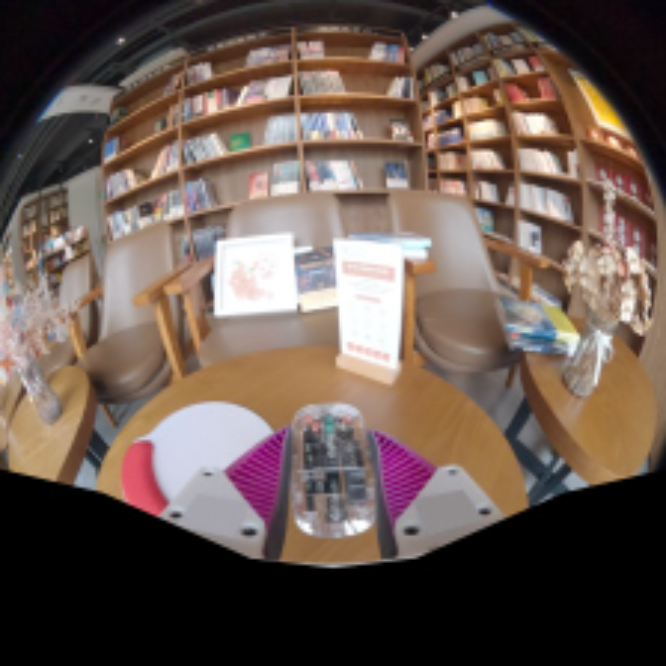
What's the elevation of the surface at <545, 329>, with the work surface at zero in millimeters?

45

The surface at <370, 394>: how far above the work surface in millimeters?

0

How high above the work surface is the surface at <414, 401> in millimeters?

0

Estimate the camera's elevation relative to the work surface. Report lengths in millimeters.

287

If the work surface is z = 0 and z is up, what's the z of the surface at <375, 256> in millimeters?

199

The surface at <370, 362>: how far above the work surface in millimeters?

21

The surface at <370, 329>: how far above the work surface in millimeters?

83

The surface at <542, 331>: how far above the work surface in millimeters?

42

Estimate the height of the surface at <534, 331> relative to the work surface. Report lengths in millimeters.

40

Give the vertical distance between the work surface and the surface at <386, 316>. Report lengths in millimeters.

113

